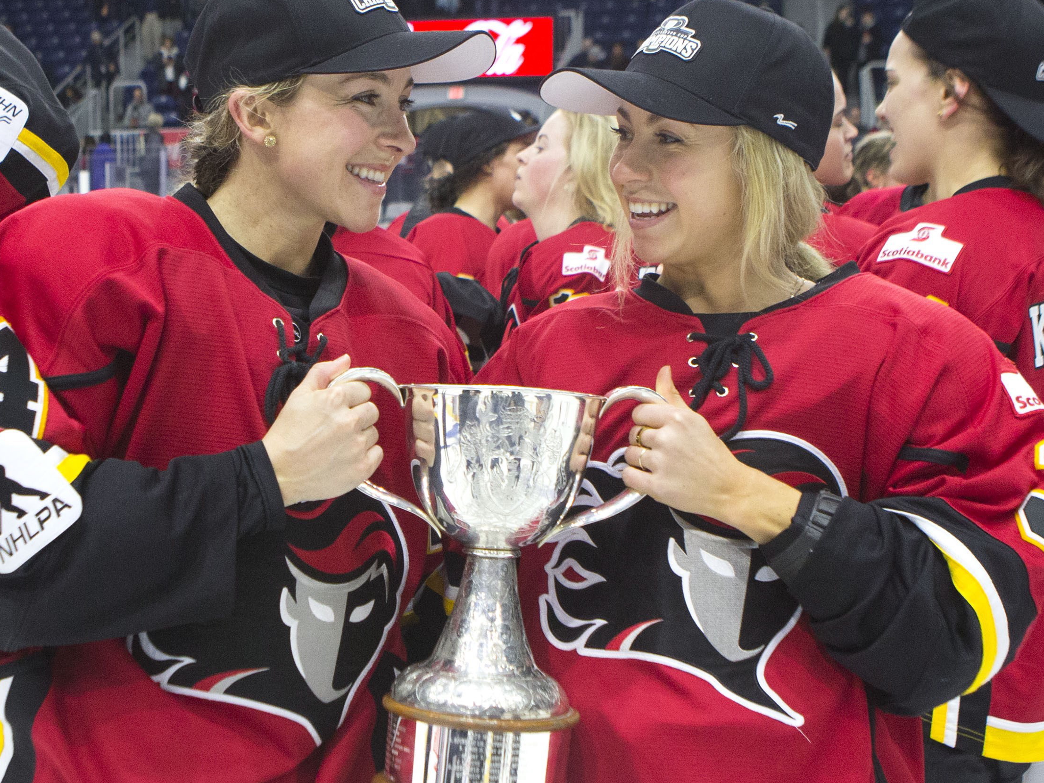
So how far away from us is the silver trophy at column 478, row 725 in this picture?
148.3cm
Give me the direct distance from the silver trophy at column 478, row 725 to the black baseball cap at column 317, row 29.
63.7cm
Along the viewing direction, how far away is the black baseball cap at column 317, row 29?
164.1cm
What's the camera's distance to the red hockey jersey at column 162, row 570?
151.6cm
